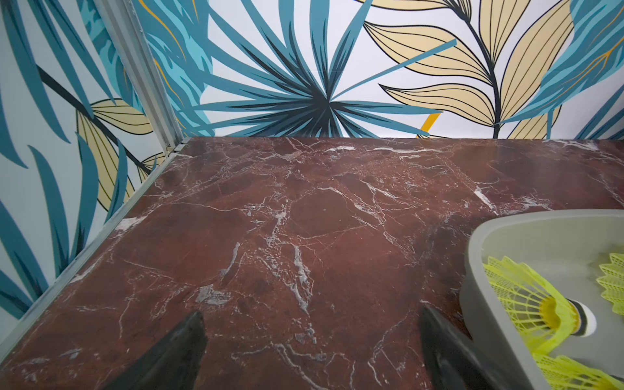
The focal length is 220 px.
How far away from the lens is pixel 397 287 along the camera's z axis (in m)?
0.20

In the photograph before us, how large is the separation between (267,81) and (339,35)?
139mm

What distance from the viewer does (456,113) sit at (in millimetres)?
426

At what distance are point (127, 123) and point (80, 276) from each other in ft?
0.82

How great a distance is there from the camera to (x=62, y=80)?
0.27 m

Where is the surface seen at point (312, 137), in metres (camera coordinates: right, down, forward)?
(0.003, -0.100, 0.416)

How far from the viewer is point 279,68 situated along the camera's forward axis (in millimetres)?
382

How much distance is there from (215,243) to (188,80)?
0.31m

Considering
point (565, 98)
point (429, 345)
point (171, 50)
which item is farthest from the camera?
point (565, 98)

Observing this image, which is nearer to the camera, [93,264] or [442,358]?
[442,358]

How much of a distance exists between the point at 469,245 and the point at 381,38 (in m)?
0.34

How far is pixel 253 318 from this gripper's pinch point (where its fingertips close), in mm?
115

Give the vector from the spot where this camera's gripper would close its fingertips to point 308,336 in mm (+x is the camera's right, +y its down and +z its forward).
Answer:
(-2, 57, 81)

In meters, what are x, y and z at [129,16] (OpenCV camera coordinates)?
(-0.276, -0.253, 0.330)

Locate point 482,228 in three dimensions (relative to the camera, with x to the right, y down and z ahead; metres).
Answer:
(0.138, 0.026, 0.176)

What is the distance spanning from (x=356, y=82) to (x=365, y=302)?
0.34 meters

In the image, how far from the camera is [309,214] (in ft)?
0.90

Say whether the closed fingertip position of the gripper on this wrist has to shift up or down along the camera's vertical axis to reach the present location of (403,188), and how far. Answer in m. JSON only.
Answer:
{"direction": "up", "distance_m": 0.058}

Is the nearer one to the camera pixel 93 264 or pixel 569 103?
pixel 93 264

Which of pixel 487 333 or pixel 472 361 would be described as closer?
pixel 472 361

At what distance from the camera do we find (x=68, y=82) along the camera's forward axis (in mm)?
274

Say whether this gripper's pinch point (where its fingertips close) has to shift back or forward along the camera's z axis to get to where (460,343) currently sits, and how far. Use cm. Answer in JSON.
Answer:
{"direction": "back", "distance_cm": 2.4}

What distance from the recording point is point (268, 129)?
445mm

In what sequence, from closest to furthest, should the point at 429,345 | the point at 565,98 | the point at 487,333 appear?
the point at 429,345
the point at 487,333
the point at 565,98

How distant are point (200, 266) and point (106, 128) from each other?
272 millimetres

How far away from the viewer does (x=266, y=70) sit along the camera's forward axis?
383mm

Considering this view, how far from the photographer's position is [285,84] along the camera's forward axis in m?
0.40
